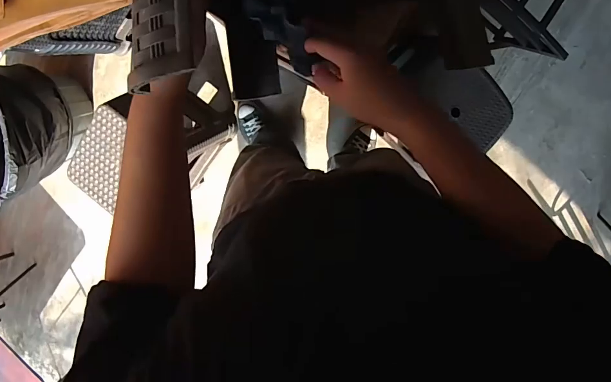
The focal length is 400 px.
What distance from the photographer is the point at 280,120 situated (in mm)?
1518

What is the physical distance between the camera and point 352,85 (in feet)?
1.394

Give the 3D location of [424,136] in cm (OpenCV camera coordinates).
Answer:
(13.3, -6.1, 42.6)

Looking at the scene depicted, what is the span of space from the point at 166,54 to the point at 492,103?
893mm

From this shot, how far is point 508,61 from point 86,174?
5.153ft

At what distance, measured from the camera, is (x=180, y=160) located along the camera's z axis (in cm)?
41.2

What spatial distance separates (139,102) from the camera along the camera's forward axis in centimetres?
38.8

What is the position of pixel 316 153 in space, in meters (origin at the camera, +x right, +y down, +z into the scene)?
(0.043, -0.146, 1.552)

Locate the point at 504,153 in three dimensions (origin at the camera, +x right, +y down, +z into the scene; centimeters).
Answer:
(82.4, -16.2, 148.8)

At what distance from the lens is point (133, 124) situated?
39.0 centimetres

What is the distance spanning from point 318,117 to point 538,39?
96.5 cm

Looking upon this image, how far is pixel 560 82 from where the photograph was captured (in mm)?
1377

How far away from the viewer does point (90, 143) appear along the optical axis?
3.372ft

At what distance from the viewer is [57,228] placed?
70.69 inches

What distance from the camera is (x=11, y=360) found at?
1270 mm
